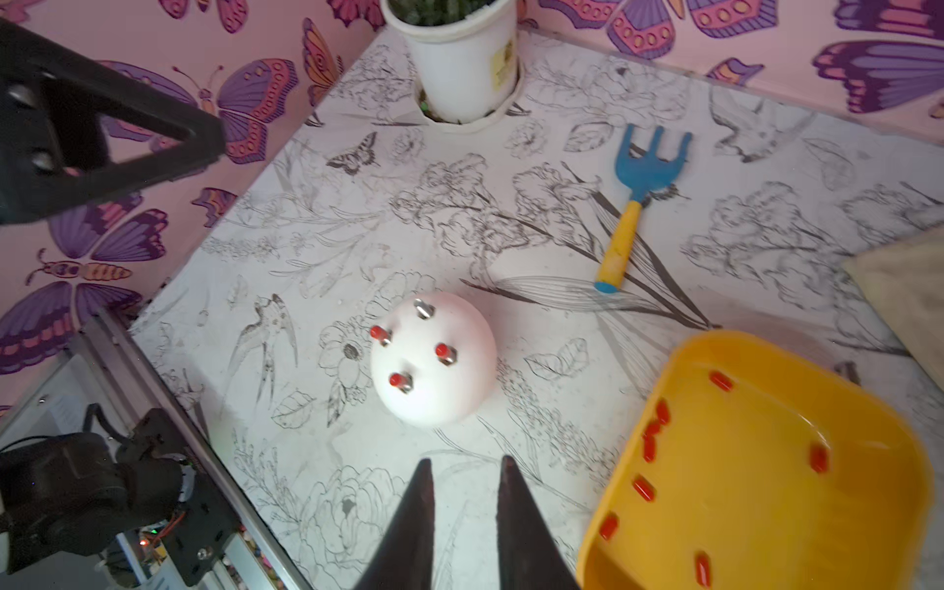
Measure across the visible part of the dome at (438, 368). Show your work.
Physical size ≈ 10.5 cm
Edges: (397, 306), (469, 414)
Apparent size = √((469 - 397)² + (414 - 306)²) = 130 px
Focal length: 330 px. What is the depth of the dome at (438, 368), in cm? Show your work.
Distance = focal length × physical size / apparent size = 330 × 10.5 / 130 = 26.7 cm
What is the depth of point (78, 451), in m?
0.294
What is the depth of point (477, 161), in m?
0.458
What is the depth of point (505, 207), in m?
0.426
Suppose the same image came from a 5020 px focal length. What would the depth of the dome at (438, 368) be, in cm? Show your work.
Distance = focal length × physical size / apparent size = 5020 × 10.5 / 130 = 405.5 cm
